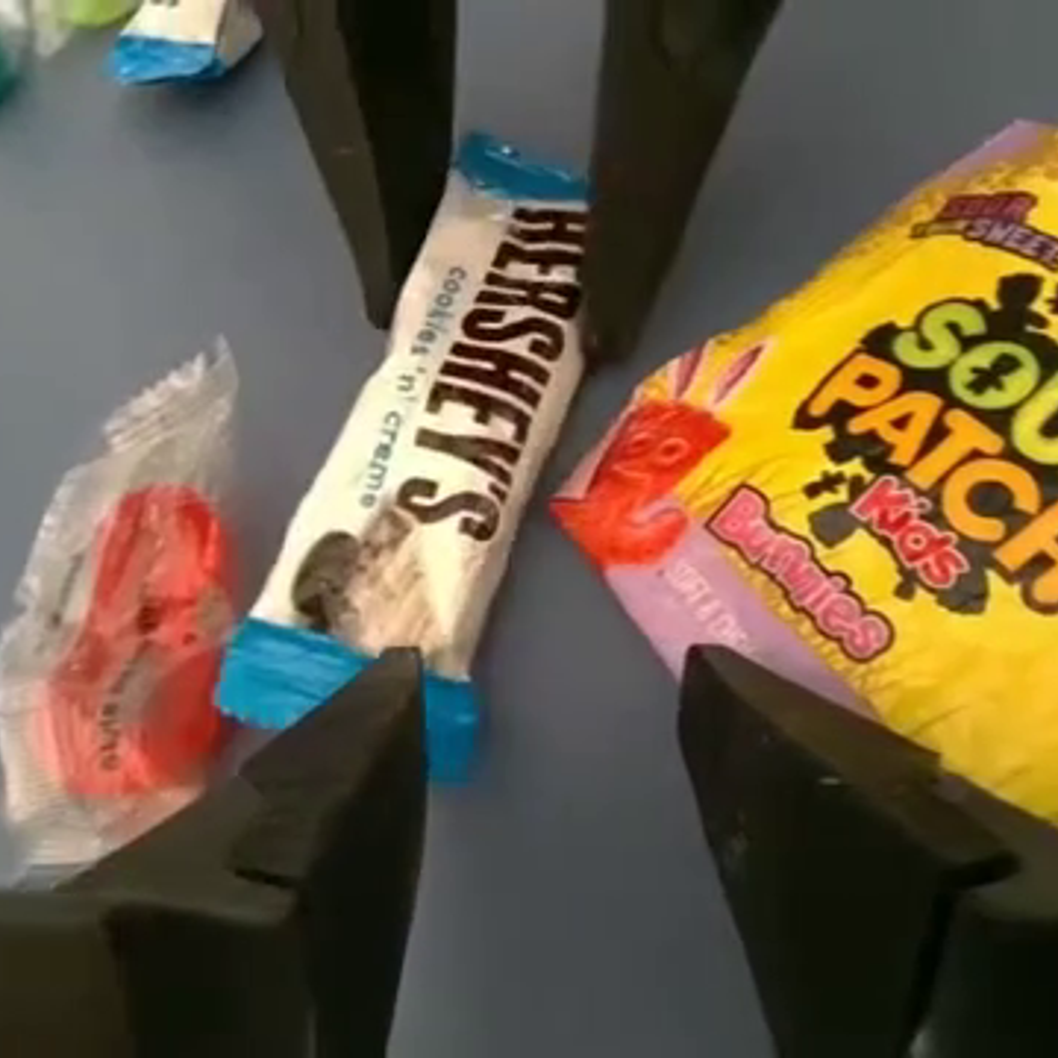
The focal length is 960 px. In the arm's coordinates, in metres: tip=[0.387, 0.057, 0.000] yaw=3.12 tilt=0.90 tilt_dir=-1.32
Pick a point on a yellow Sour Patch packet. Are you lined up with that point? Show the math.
Yellow Sour Patch packet: pixel (1033, 471)
Going straight down, the gripper lands at: (575, 712)
Gap right in the image ≈ 0.049 m
Gap up in the image ≈ 0.013 m
Image right, in the arm's axes = (cos(yaw), sin(yaw)) = (cos(3.12), sin(3.12)) = (-1.000, 0.022)
Image up, in the arm's axes = (-sin(yaw), cos(yaw)) = (-0.022, -1.000)
Move = gap right · image right + gap up · image up = 0.049 · (-1.000, 0.022) + 0.013 · (-0.022, -1.000) = (-0.049, -0.012) m
Target = tip + move = (0.387, 0.057) + (-0.049, -0.012) = (0.338, 0.045) m
Distance to move = √((-0.049)² + (-0.012)²) = 0.050 m
Lined up (within 0.02 m)? 0.050 ≥ 0.02, so no
